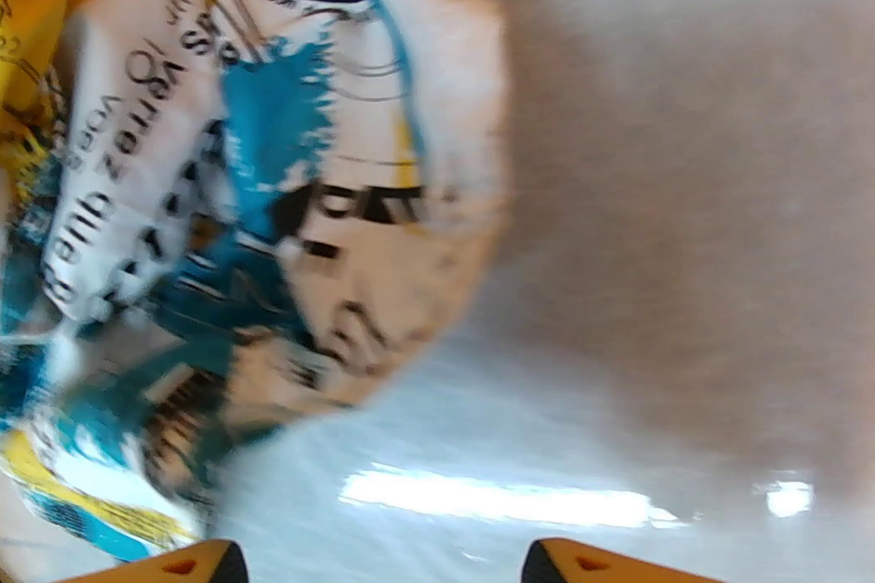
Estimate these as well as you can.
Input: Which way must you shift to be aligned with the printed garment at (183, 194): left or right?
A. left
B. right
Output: A. left
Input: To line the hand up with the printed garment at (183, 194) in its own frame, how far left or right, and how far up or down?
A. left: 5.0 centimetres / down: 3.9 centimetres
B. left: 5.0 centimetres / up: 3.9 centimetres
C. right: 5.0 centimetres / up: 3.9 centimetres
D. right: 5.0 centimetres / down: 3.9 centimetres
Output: B. left: 5.0 centimetres / up: 3.9 centimetres
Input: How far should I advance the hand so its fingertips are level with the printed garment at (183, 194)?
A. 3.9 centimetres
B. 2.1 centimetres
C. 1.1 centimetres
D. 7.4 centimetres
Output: D. 7.4 centimetres
